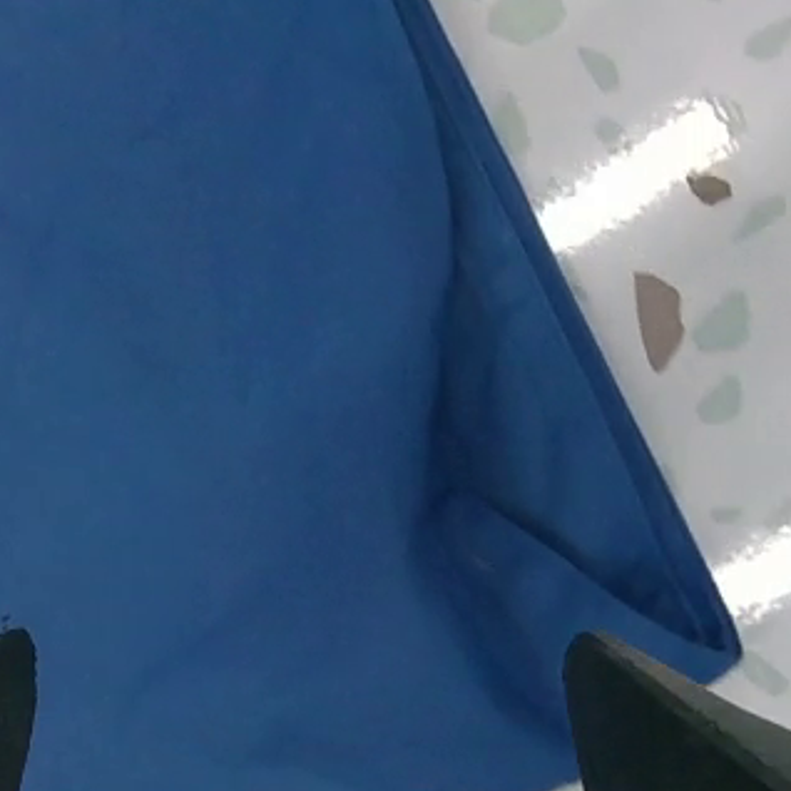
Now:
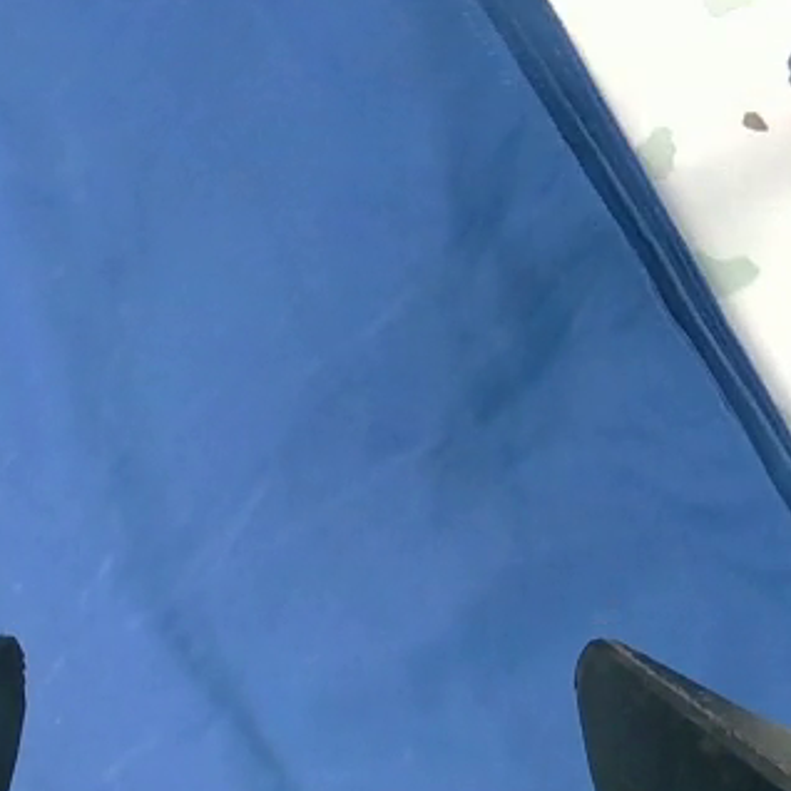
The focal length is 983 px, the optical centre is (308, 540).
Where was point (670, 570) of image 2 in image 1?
out of view
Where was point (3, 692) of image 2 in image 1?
on the gripper
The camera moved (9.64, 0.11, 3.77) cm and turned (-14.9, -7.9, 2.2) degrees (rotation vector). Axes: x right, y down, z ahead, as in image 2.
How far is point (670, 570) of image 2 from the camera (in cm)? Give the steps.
Same point in image 1: out of view, so can't triangulate
Depth by eye ~ 24.2 cm
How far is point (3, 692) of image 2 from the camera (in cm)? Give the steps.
Same point in image 1: it moves with the camera, so can't triangulate
Depth by eye ~ 13.9 cm
